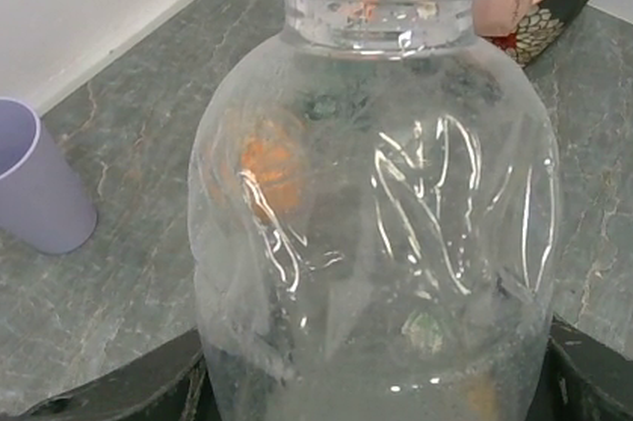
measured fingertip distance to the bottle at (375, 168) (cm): 8
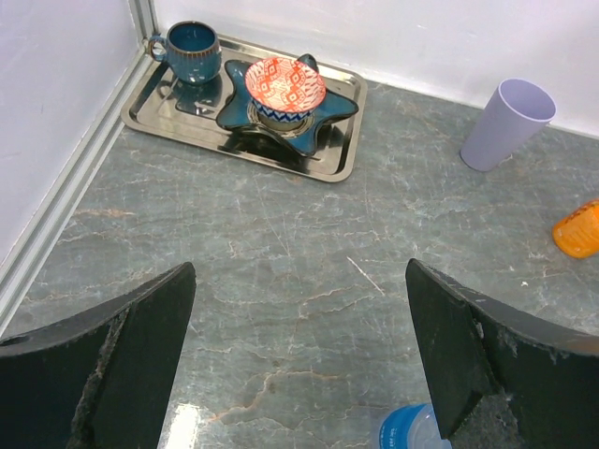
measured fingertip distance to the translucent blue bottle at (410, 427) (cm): 22
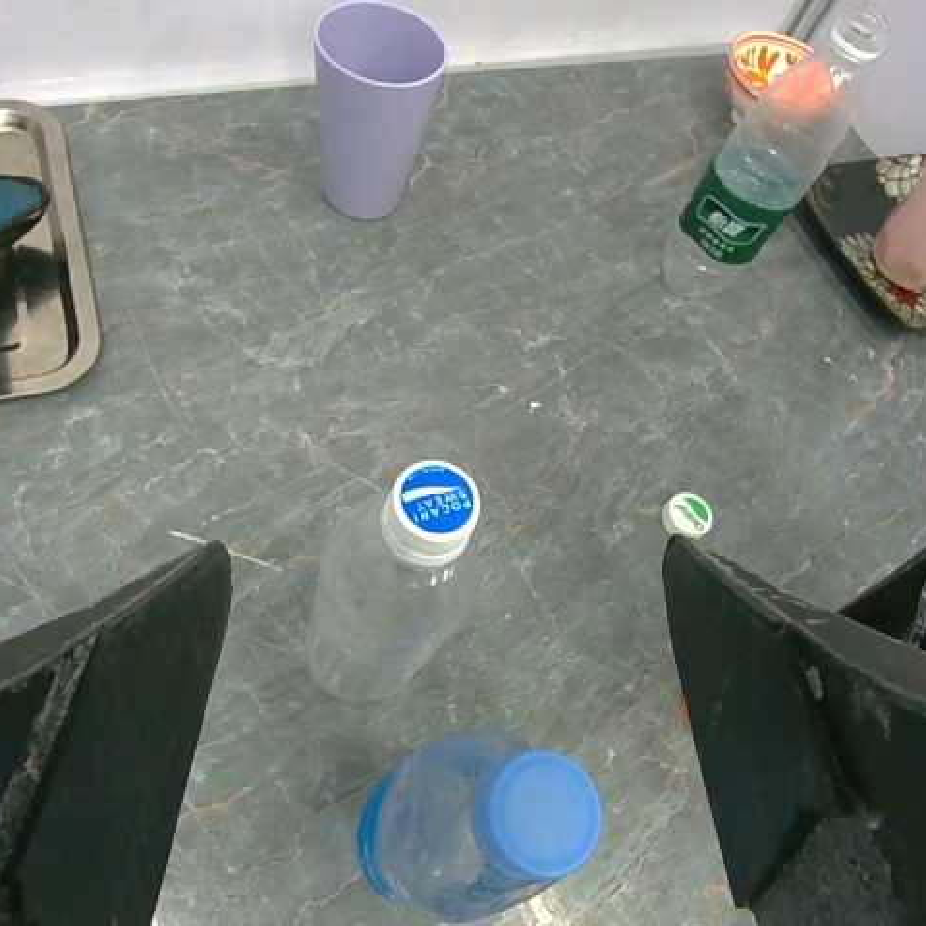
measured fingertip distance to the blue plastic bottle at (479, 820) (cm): 9
